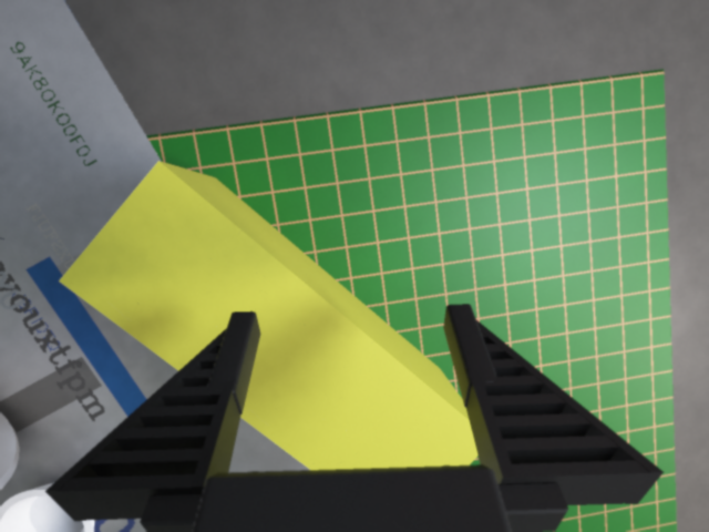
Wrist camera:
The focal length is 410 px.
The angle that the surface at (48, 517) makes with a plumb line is 90°.
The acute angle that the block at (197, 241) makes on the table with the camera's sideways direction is 41°.
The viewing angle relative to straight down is 9°.
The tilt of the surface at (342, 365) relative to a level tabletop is 0°.
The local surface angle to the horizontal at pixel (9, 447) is 90°.
